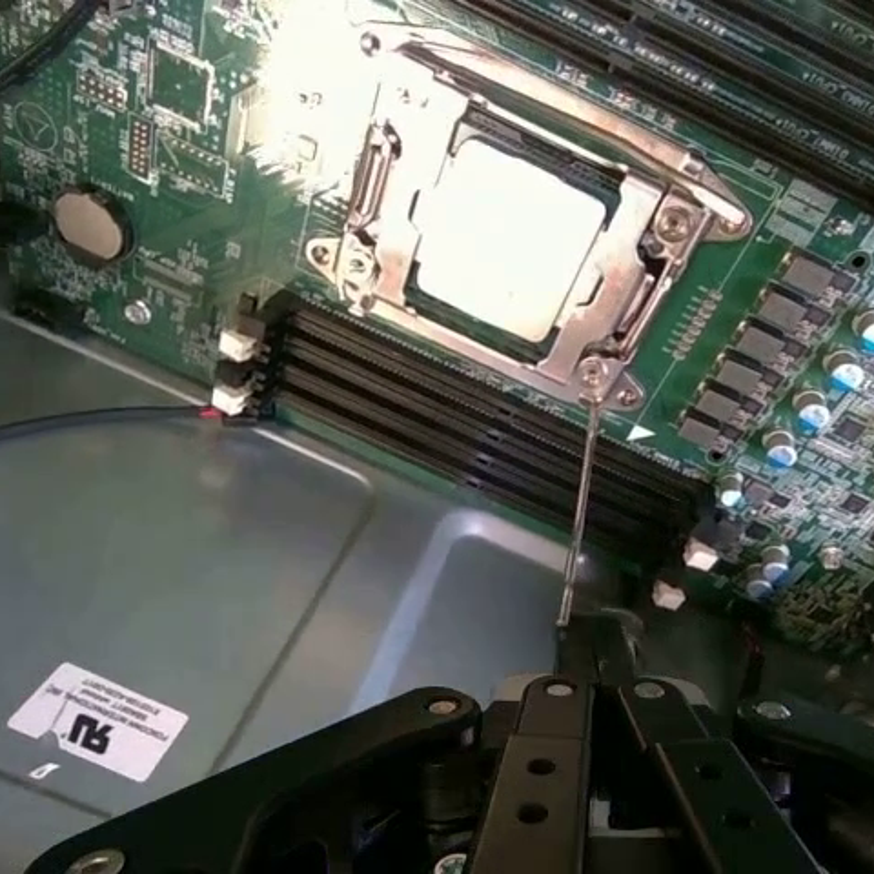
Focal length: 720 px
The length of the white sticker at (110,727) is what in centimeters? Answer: 3.0 cm
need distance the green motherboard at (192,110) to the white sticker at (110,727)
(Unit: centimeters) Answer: 15.0 cm
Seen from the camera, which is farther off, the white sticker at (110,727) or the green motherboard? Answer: the green motherboard
